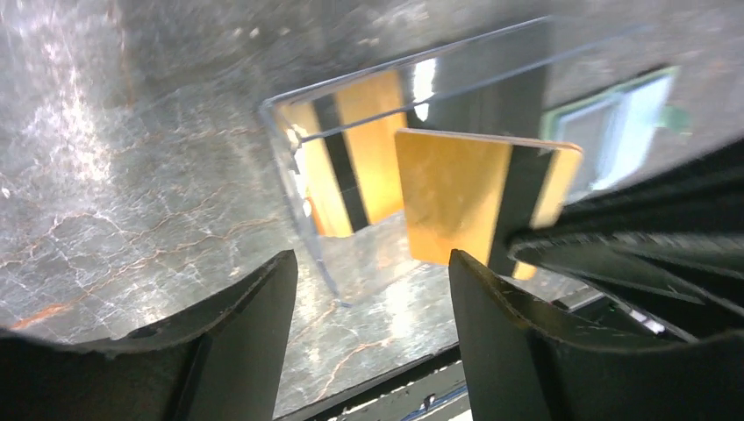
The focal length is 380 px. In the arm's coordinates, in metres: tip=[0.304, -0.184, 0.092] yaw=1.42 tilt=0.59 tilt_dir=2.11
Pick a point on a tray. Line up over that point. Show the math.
Tray: at (614, 132)
Going straight down, the gripper lands at: (308, 182)
Offset right in the picture ~ 0.284 m
Offset up in the picture ~ -0.014 m, ignoring height (the point only appears above the landing spot because of the viewpoint)
Picture right, in the arm's axes = (cos(yaw), sin(yaw)) = (cos(1.42), sin(1.42)) = (0.150, 0.989)
Picture up, in the arm's axes = (-sin(yaw), cos(yaw)) = (-0.989, 0.150)
Move = offset right * picture right + offset up * picture up = 0.284 * (0.150, 0.989) + (-0.014) * (-0.989, 0.150) = (0.056, 0.279) m
New position = tip + move = (0.304, -0.184) + (0.056, 0.279) = (0.360, 0.095) m
Distance to move = sqrt(0.056**2 + 0.279**2) = 0.285 m
Lined up before the move (within 0.02 m)? 0.285 >= 0.02, so no
